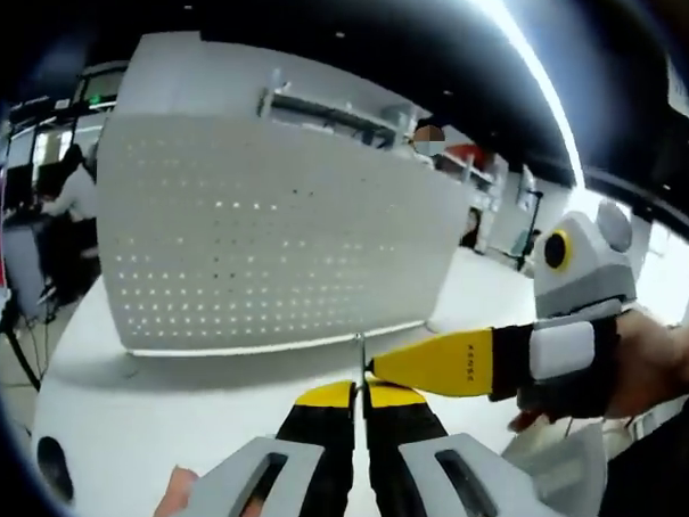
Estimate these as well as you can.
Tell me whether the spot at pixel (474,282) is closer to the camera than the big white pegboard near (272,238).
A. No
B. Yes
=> A
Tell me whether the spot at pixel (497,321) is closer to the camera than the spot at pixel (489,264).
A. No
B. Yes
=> B
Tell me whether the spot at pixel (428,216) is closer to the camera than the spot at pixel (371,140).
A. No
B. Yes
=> B
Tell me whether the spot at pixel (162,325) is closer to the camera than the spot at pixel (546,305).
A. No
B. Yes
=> A
